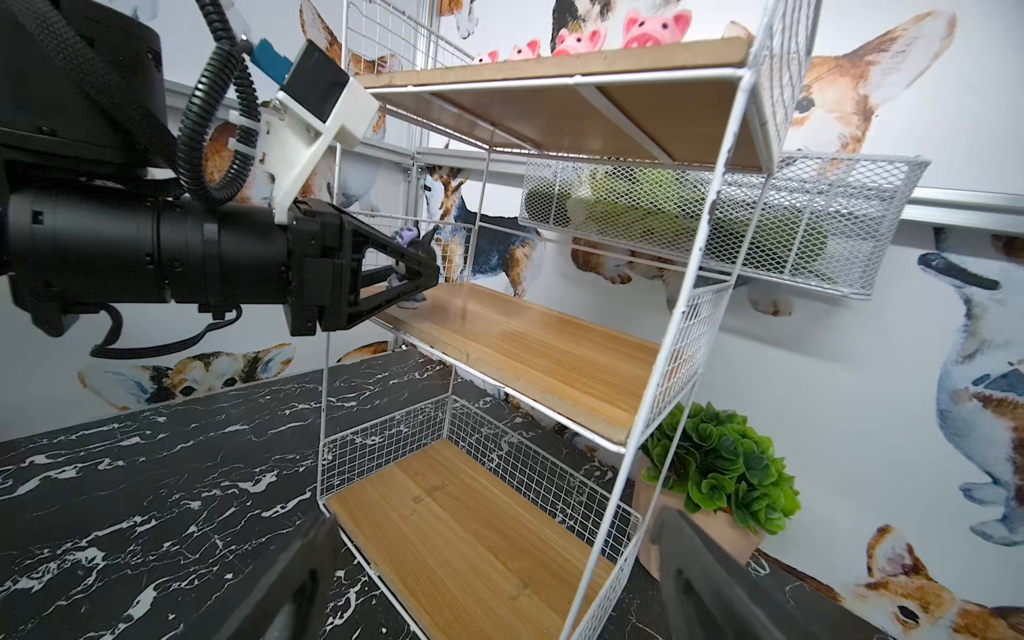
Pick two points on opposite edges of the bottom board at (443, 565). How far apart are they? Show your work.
True span ~ 18.2 cm
Edge pixels: (409, 610), (506, 484)
Span in pixels = sqrt((506 - 409)**2 + (610 - 484)**2) = 159 px
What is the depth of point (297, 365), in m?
0.749
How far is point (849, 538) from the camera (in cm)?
42.7
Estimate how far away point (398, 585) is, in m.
0.341
